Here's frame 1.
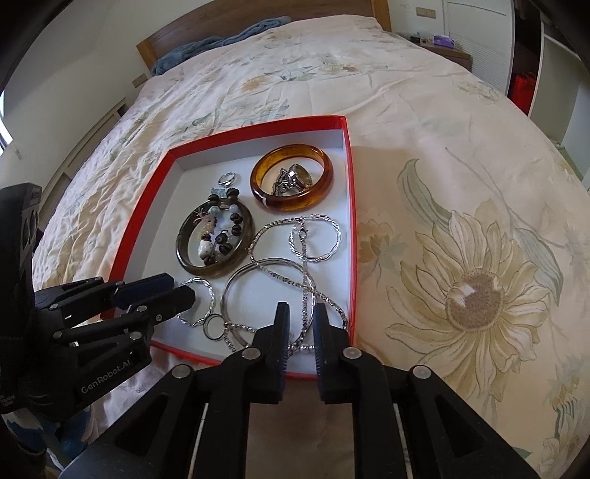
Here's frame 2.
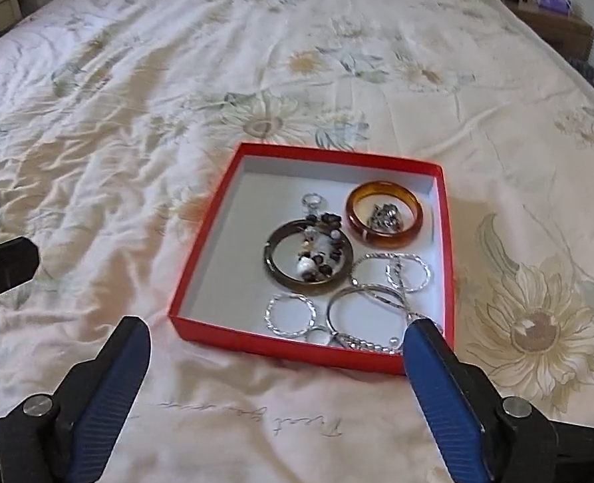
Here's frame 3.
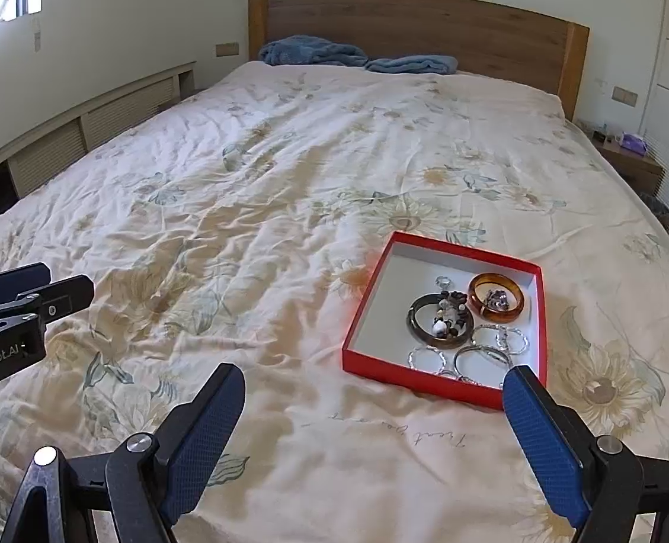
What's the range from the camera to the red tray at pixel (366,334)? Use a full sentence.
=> The photo places the red tray at pixel (366,334) at a depth of 40.3cm.
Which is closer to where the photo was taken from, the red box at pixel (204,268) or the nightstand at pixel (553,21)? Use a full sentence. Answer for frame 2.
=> Comparing how far the red box at pixel (204,268) and the nightstand at pixel (553,21) are from the camera, the nearer is the red box.
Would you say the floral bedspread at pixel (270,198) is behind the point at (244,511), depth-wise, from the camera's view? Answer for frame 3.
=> Yes.
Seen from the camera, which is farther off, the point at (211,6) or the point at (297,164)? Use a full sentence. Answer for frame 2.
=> Of the point at (211,6) and the point at (297,164), the one sitting further away is the point at (211,6).
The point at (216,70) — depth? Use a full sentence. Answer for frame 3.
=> In camera coordinates, the point at (216,70) has a depth of 203.2cm.
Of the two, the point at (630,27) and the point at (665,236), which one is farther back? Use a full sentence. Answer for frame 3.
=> As for the point at (630,27) and the point at (665,236), the farther away is the point at (630,27).
